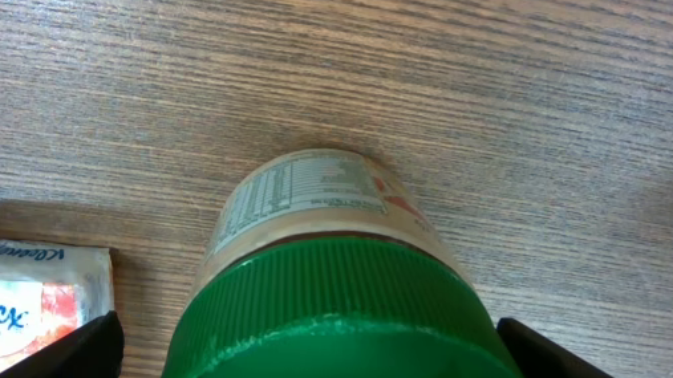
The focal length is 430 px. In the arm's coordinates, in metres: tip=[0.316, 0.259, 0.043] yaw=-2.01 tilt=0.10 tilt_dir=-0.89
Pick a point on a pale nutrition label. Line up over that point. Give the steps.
Pale nutrition label: at (324, 179)
Going straight down, the gripper lands at: (299, 231)
Gap right in the image ≈ 0.006 m
Gap up in the image ≈ 0.028 m
Image right, in the arm's axes = (cos(yaw), sin(yaw)) = (cos(-2.01), sin(-2.01)) = (-0.425, -0.905)
Image up, in the arm's axes = (-sin(yaw), cos(yaw)) = (0.905, -0.425)
Move = gap right × image right + gap up × image up = 0.006 × (-0.425, -0.905) + 0.028 × (0.905, -0.425) = (0.023, -0.017) m
Goal = tip + move = (0.316, 0.259) + (0.023, -0.017) = (0.339, 0.242) m
Length of the move = √(0.023² + (-0.017)²) = 0.029 m
Already lined up (within 0.02 m)? 0.029 ≥ 0.02, so no
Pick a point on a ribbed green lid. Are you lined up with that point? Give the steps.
Ribbed green lid: at (335, 329)
Going straight down, the gripper lands at: (299, 231)
Gap right in the image ≈ 0.003 m
Gap up in the image ≈ 0.024 m (measured parallel to the ground, though from here the point appears below the landing spot)
Image right, in the arm's axes = (cos(yaw), sin(yaw)) = (cos(-2.01), sin(-2.01)) = (-0.425, -0.905)
Image up, in the arm's axes = (-sin(yaw), cos(yaw)) = (0.905, -0.425)
Move = gap right × image right + gap up × image up = 0.003 × (-0.425, -0.905) + 0.024 × (0.905, -0.425) = (0.020, -0.013) m
Goal = tip + move = (0.316, 0.259) + (0.020, -0.013) = (0.336, 0.246) m
Length of the move = √(0.020² + (-0.013)²) = 0.024 m
Lined up (within 0.02 m)? 0.024 ≥ 0.02, so no
